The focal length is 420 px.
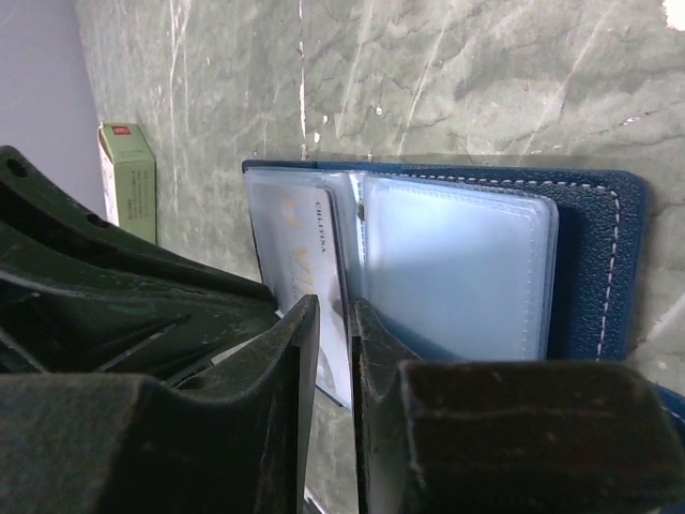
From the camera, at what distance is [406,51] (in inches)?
4.45

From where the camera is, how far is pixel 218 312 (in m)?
0.17

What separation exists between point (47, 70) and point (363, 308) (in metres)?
0.59

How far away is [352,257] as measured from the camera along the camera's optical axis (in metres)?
0.14

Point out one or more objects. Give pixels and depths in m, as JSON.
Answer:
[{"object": "red label", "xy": [121, 131], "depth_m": 0.356}]

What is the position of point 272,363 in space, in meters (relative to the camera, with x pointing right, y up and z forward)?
(-0.016, -0.022, 0.086)

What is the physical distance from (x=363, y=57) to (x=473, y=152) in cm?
4.9

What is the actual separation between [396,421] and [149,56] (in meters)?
0.34

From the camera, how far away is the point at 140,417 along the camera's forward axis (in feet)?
0.11

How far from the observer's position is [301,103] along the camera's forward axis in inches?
6.25

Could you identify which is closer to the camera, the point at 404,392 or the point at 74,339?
the point at 404,392

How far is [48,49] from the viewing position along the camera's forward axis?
1.660 feet

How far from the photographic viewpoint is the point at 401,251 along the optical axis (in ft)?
0.39

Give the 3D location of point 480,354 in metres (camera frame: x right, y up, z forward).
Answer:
(0.031, -0.024, 0.101)

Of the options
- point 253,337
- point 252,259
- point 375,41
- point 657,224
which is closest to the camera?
point 657,224

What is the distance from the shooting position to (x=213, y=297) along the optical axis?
0.566 feet

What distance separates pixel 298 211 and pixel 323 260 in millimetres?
22

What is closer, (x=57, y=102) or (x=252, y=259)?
(x=252, y=259)
